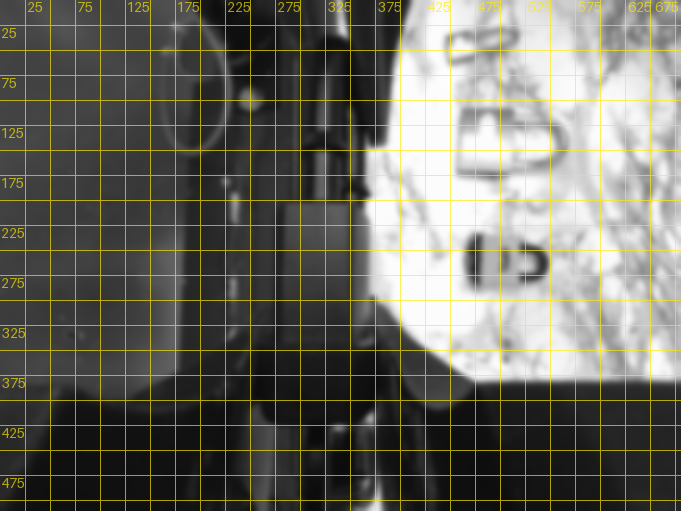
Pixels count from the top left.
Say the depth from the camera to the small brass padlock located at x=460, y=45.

Estimated at 0.436 m.

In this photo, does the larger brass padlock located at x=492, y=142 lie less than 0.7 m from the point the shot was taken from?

Yes

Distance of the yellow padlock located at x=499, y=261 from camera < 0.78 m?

Yes

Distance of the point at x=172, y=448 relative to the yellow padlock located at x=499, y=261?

approx 0.352 m

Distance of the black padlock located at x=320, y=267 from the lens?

Approximately 0.090 m.

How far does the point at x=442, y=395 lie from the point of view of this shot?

0.069 m from the camera.

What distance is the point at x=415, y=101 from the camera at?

I'd estimate 0.443 m.

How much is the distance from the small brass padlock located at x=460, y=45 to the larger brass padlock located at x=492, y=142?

Best guess: 0.119 m.

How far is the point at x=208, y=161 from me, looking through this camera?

Somewhere near 0.477 m.

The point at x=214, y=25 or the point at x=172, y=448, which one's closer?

Looks like the point at x=172, y=448.

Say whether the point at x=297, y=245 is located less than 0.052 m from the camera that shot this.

No

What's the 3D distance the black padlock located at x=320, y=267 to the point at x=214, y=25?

About 0.457 m.

